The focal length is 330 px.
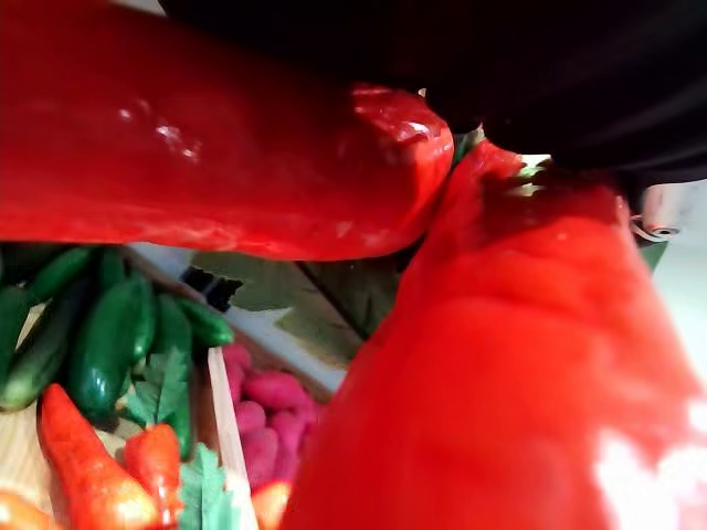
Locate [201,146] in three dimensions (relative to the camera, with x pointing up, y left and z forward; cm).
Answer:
(2.9, 3.6, 7.5)

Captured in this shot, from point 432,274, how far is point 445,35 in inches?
2.04

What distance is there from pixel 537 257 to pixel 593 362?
2.5cm

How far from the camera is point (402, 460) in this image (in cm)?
6.3

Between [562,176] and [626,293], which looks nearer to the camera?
[626,293]

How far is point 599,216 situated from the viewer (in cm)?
7.6

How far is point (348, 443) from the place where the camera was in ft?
0.24

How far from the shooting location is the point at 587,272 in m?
0.06

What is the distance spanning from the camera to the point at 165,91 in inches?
2.62

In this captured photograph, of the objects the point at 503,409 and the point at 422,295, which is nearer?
the point at 503,409

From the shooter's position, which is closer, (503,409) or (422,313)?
(503,409)

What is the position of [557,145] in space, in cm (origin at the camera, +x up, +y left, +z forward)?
(2.9, -4.4, 7.5)

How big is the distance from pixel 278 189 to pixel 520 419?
77 mm

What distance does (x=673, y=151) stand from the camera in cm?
6.7

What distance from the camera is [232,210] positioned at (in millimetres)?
88

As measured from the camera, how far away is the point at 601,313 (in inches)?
2.22

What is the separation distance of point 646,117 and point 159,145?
0.11 m

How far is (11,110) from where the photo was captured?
0.06 meters

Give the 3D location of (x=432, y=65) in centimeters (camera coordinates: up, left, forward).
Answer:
(4.6, -1.5, 7.3)

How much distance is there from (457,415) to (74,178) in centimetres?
8.5

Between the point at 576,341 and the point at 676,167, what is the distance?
3.78 inches
